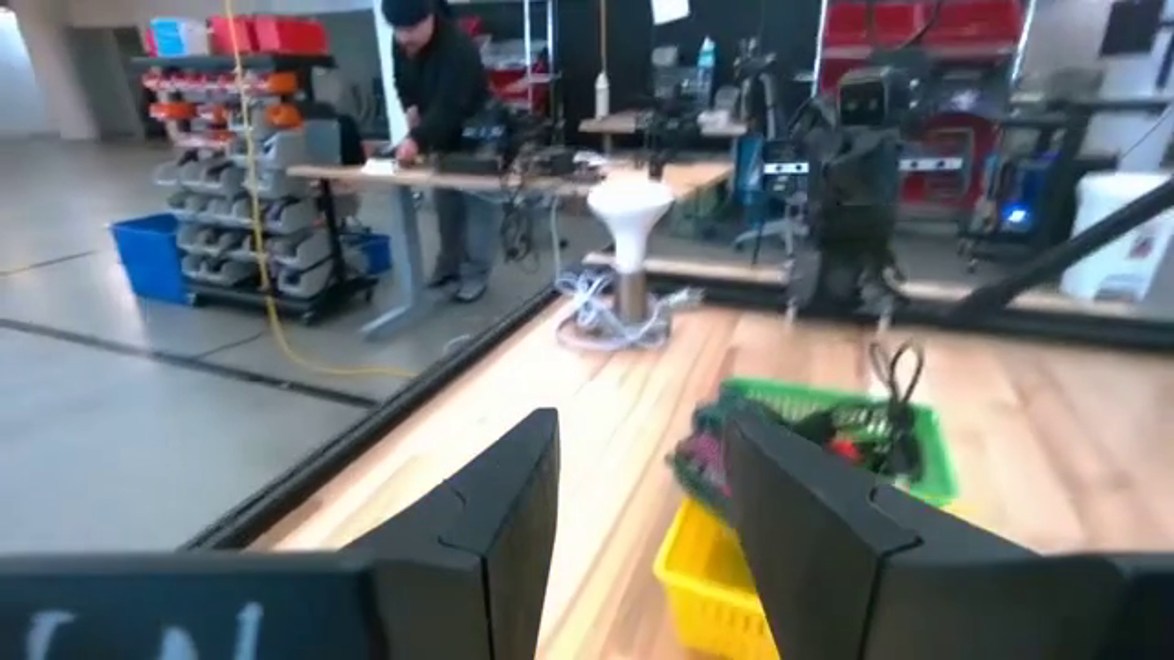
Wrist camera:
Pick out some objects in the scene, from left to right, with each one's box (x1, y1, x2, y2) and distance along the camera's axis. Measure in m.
blue plastic bin: [110, 213, 191, 304], 3.196 m
red storage bin: [209, 16, 259, 55], 2.569 m
wooden desk: [255, 302, 1174, 660], 0.482 m
red storage bin: [255, 16, 328, 55], 2.535 m
gray storage bin: [264, 198, 317, 235], 2.792 m
gray storage bin: [277, 260, 332, 299], 2.970 m
wooden desk: [288, 161, 732, 339], 2.139 m
blue plastic bin: [347, 233, 393, 275], 3.417 m
white cable: [554, 271, 701, 352], 0.682 m
white light bulb: [587, 176, 673, 275], 0.629 m
yellow plastic bin: [653, 499, 780, 660], 0.355 m
clear plastic bottle: [697, 37, 715, 106], 4.363 m
green plastic basket: [721, 378, 958, 508], 0.364 m
black cable: [868, 341, 925, 480], 0.412 m
white plastic bucket: [1060, 172, 1174, 302], 2.981 m

